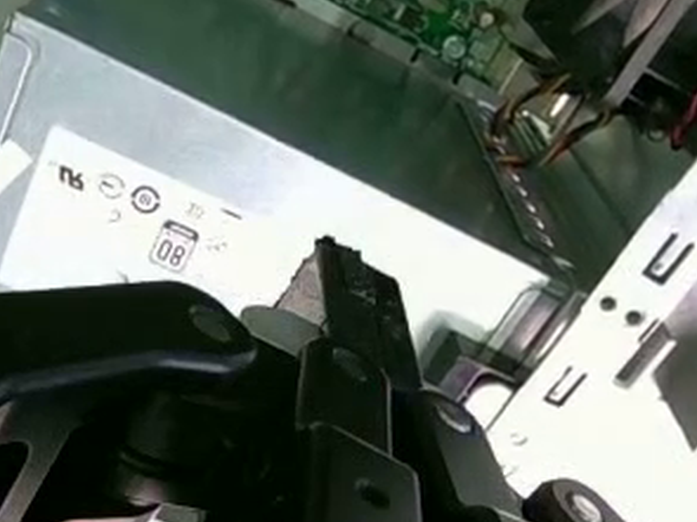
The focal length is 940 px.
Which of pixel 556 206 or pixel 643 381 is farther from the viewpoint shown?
pixel 643 381

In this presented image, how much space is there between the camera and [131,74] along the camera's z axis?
200mm

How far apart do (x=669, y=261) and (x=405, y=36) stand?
0.164 m

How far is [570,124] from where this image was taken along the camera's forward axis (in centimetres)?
27.3

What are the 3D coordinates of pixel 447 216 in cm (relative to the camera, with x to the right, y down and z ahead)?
(2.3, -1.0, 22.2)

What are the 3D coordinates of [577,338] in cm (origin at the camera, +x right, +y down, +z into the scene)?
(5.2, 1.8, 21.6)

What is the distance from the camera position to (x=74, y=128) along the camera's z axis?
0.205 metres

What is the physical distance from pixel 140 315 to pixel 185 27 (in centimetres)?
15.6

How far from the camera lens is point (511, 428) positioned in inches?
8.92

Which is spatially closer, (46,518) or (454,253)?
(46,518)

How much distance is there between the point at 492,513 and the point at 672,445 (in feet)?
1.216

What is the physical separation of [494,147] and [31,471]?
21.7 cm

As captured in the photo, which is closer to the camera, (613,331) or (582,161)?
(613,331)

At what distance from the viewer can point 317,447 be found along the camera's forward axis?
0.322ft

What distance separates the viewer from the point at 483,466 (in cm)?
12.0

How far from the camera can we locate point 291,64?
0.272 meters

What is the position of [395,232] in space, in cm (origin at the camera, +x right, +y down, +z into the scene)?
(1.0, -0.6, 21.8)

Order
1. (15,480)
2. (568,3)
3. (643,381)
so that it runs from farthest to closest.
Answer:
(643,381) → (568,3) → (15,480)

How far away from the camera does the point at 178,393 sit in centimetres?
10.9

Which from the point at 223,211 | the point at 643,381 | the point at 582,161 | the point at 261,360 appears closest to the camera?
the point at 261,360

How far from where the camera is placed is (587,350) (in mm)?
218

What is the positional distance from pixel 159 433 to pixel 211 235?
0.111m

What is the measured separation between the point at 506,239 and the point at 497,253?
0.010m
